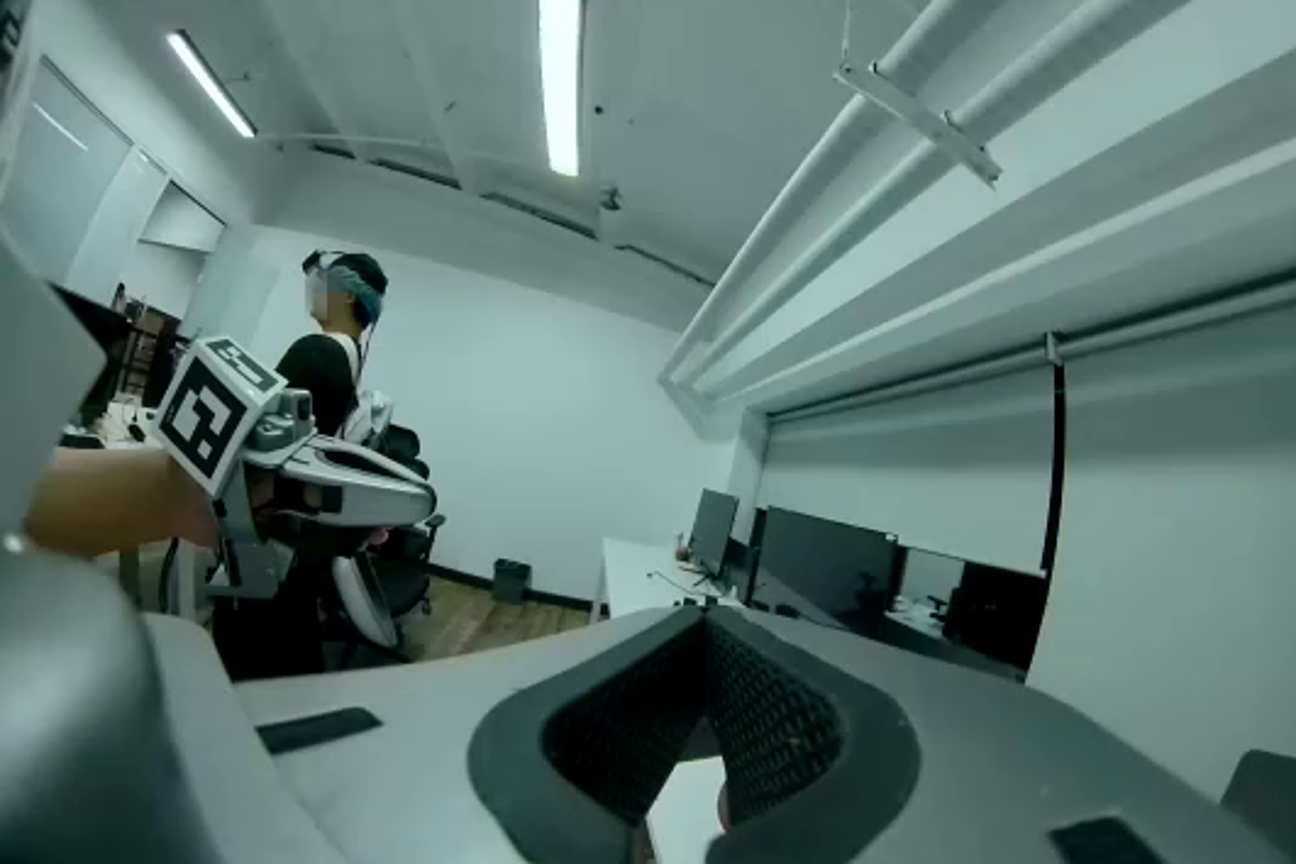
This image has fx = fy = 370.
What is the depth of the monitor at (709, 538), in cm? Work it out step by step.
Physical size: about 39.9 cm
Opposite edges: (703, 567), (721, 493)
Size in pixels = sqrt((721 - 703)^2 + (567 - 493)^2) = 76 px
Distance from the camera = focal length * physical size / size in pixels = 370 * 39.9 / 76 = 194.2 cm
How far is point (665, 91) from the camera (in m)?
1.756
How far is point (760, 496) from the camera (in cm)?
239.6
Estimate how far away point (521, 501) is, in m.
2.817
